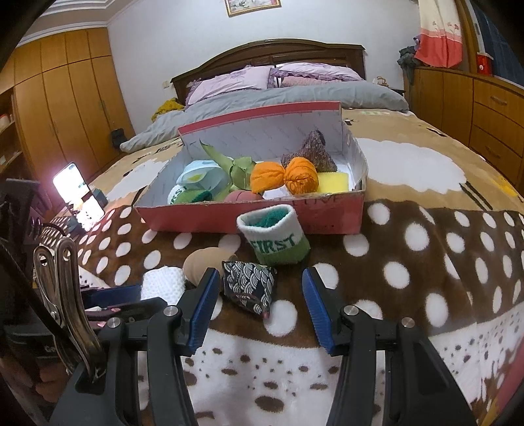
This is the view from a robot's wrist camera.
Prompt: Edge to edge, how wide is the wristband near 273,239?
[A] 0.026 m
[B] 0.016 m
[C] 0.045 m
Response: [C]

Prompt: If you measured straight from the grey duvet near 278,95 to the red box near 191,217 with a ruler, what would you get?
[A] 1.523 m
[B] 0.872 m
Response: [B]

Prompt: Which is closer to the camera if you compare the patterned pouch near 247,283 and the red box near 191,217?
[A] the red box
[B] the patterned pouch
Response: [B]

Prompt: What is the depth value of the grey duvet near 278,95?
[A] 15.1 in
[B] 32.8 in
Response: [B]

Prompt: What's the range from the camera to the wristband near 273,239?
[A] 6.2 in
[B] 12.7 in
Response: [A]

